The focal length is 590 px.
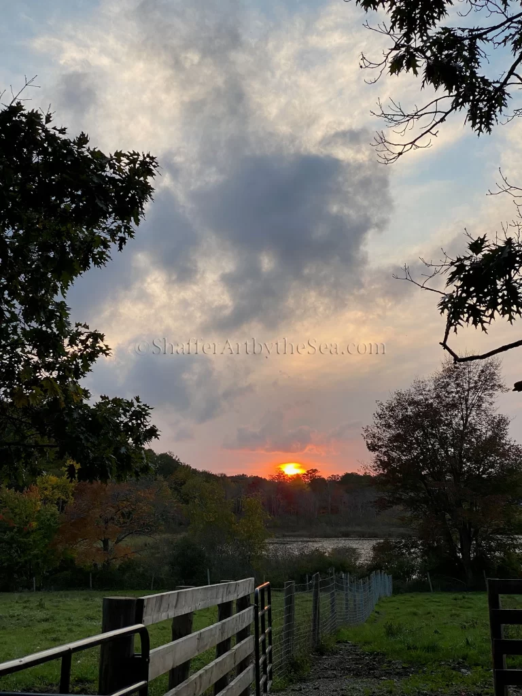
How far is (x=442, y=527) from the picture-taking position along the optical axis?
109ft

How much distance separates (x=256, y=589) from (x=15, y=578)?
3715 centimetres

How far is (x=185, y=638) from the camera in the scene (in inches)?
154

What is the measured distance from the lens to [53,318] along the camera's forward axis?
1070 centimetres

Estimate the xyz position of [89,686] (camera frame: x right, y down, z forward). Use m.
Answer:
(-2.75, 5.42, 9.39)

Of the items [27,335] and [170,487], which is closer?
[27,335]

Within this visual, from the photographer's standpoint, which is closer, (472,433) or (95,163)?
(95,163)

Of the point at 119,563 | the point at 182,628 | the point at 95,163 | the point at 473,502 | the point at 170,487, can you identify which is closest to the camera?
the point at 182,628

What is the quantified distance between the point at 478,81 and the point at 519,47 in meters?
0.48

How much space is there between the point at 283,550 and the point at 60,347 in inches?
1344

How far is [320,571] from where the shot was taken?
1469 inches

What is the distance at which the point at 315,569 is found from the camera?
36969 mm

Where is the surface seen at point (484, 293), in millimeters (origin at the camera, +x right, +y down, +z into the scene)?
(2028, -491, 5324)

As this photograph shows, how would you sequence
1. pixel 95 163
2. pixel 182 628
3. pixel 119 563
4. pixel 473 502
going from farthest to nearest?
pixel 119 563 → pixel 473 502 → pixel 95 163 → pixel 182 628

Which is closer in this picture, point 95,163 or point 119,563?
point 95,163

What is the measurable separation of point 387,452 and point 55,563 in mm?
23338

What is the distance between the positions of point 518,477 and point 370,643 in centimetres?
2471

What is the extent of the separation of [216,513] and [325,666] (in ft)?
111

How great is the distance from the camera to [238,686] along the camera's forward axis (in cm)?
570

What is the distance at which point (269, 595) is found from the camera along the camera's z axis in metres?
8.45

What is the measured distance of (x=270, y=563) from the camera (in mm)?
38875

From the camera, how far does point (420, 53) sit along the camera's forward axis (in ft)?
19.9

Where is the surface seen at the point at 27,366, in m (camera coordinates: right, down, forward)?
(-4.07, 0.33, 10.22)
